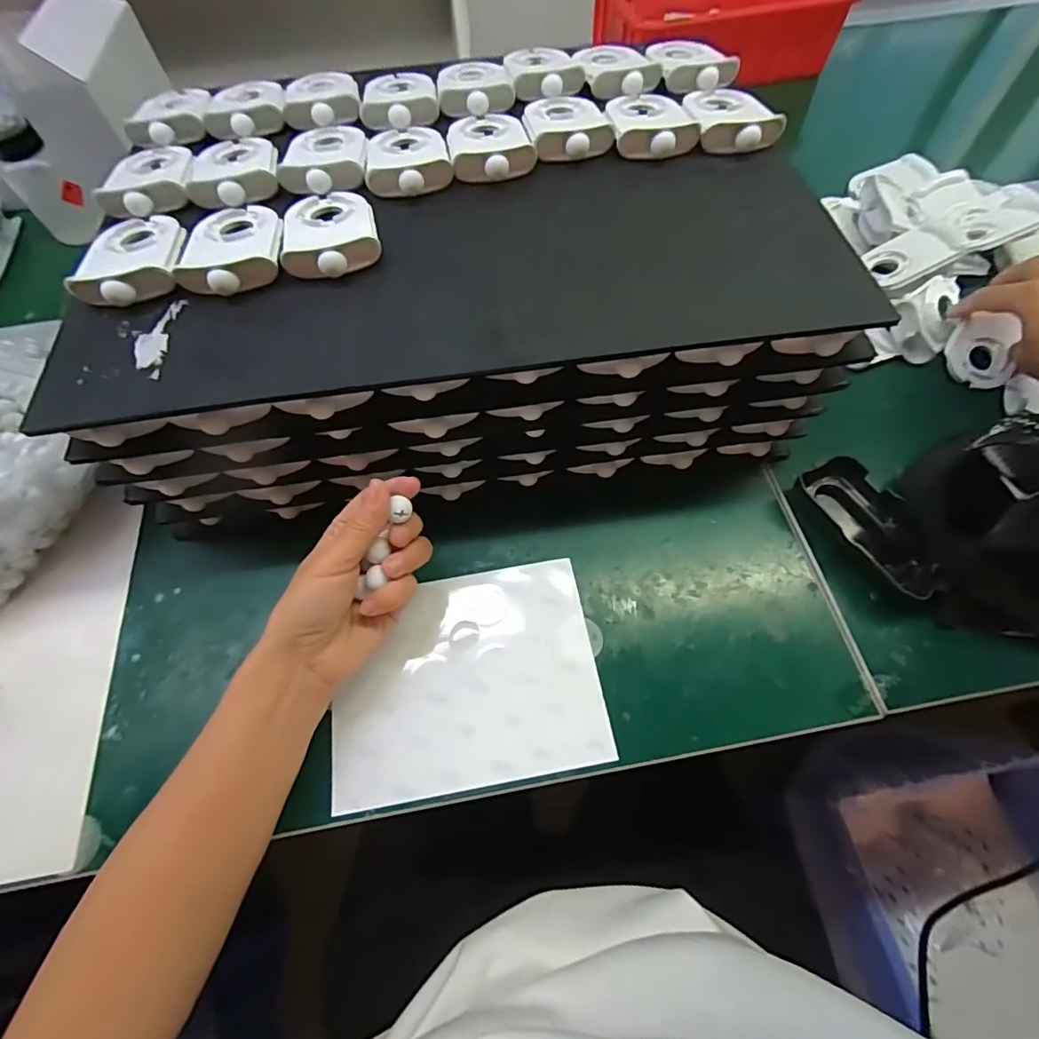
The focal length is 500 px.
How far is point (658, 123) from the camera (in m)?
0.364
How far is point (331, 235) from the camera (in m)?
0.318
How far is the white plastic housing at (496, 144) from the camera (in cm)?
36.7
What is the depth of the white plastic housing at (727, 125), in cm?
38.1
